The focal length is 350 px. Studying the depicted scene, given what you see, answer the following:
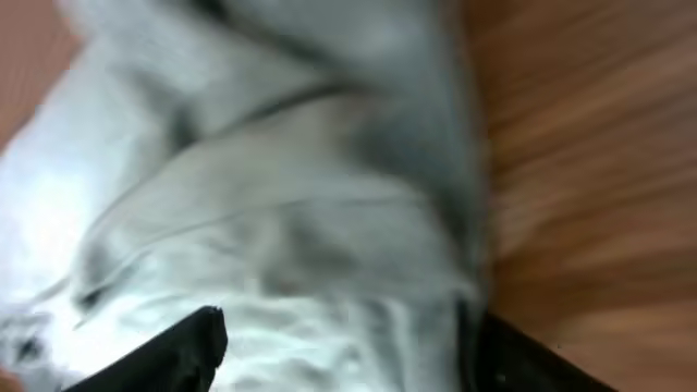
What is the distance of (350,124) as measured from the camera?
0.083 metres

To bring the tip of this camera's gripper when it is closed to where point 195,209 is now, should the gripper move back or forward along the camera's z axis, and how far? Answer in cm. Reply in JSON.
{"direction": "forward", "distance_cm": 2.7}

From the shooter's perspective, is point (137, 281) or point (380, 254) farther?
point (137, 281)

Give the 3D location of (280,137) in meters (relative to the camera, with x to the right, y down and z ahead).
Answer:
(-0.017, -0.015, 0.092)

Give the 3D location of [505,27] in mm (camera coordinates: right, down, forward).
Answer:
(28, -29, 62)

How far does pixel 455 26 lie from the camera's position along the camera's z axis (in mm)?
65

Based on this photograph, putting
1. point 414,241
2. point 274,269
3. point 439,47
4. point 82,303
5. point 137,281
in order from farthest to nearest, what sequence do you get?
1. point 82,303
2. point 137,281
3. point 274,269
4. point 414,241
5. point 439,47

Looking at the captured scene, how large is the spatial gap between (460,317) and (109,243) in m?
0.152

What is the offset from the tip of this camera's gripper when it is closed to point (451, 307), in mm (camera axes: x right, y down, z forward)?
(29, -4, 1)

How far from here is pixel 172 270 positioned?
0.145 metres

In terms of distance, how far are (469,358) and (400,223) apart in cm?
4.3

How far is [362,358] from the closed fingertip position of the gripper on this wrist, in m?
0.034

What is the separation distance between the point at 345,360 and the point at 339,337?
12 mm

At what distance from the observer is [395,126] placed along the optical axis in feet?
0.261

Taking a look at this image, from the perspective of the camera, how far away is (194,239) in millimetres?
130

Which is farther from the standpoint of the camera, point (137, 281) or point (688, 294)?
point (137, 281)

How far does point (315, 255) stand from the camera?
0.106 meters

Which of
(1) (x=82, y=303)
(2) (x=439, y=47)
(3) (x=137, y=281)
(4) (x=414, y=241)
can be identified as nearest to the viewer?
(2) (x=439, y=47)

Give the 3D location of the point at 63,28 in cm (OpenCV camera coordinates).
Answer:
(-8.6, -5.1, 10.7)

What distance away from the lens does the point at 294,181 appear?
97mm

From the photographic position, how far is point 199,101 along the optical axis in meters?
0.099

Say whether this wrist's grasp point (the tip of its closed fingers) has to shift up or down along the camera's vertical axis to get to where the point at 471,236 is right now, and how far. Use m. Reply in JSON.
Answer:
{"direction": "up", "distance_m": 0.025}

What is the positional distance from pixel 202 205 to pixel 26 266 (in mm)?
182

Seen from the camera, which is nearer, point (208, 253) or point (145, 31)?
point (145, 31)

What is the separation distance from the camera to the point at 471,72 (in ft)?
0.223

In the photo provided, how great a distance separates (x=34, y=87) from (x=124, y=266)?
0.262ft
